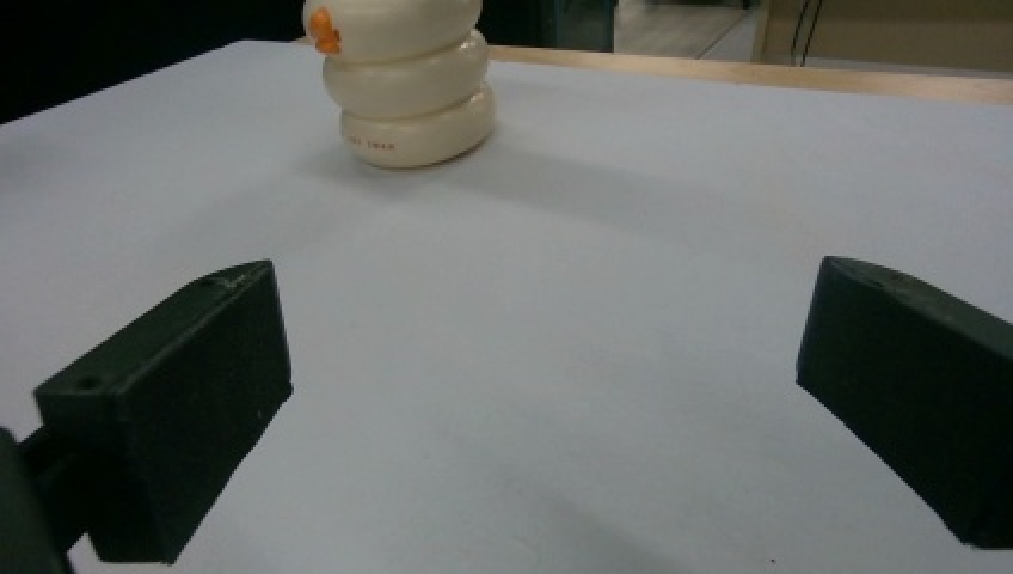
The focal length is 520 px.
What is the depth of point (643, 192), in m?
0.273
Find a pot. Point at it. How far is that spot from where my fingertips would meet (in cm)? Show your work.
Where the fingertips would meet: at (546, 316), depth ≈ 11.2 cm
Pot: at (404, 75), depth ≈ 28.6 cm
Ahead = object depth - fingertip depth = 28.6 - 11.2 = 17.4 cm
Right of the fingertips ≈ -6.4 cm
Down from the fingertips ≈ -12.3 cm
Distance = sqrt(ahead^2 + right^2 + down^2) = sqrt(17.4^2 + (-6.4)^2 + (-12.3)^2) = 22.2 cm
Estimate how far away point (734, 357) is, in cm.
18.3
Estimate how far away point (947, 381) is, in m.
0.067
